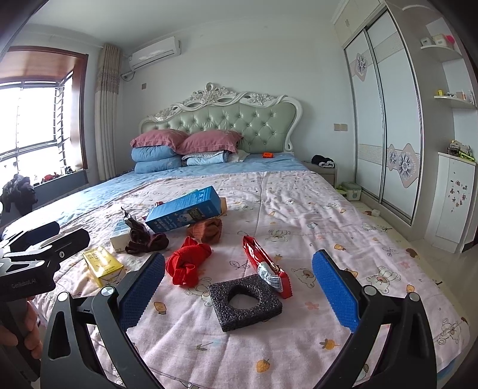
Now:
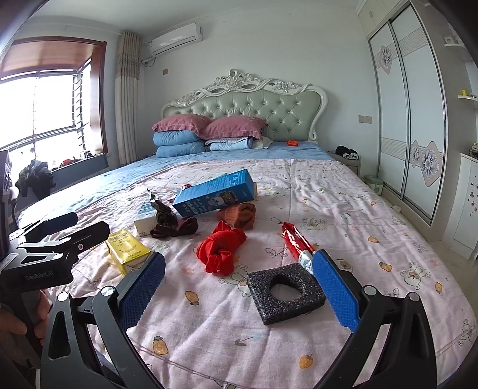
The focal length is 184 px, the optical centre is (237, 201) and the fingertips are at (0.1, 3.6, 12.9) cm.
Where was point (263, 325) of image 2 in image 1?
[222, 331]
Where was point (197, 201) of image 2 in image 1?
[167, 218]
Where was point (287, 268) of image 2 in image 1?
[246, 279]
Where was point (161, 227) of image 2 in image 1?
[134, 244]
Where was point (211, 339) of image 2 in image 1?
[176, 344]
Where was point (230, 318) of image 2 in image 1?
[193, 325]
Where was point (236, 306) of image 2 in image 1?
[199, 315]
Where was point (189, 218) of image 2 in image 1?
[158, 235]
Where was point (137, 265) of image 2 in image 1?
[112, 279]
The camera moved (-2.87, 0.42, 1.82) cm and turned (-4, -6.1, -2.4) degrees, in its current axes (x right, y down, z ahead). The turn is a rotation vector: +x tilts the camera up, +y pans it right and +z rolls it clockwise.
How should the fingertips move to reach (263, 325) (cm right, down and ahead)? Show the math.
In image 1: (222, 331)
Lens distortion: too large to triangulate
Estimated depth ~ 14.6 cm
Right of the camera ~ 2.4 cm
Down from the camera ~ 11.8 cm
From the fingertips = (right, down, depth) - fingertips = (2.4, 11.8, 14.6) - (0.1, 3.6, 12.9) = (2.3, 8.2, 1.7) cm
Between the fingers? no
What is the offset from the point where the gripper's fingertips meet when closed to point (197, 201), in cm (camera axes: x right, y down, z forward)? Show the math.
In image 1: (167, 218)
Lens distortion: small
With the camera's turn undone = (167, 218) rotated by (4, 6.1, 2.4) degrees = (188, 202)
Disparity in x = 188 - 197 = -9 px, too small to triangulate
Estimated depth ~ 36.9 cm
Right of the camera ~ -8.3 cm
Down from the camera ~ 0.0 cm
From the fingertips = (right, down, depth) - fingertips = (-8.3, 0.0, 36.9) - (0.1, 3.6, 12.9) = (-8.4, -3.6, 24.0) cm
Between the fingers? no
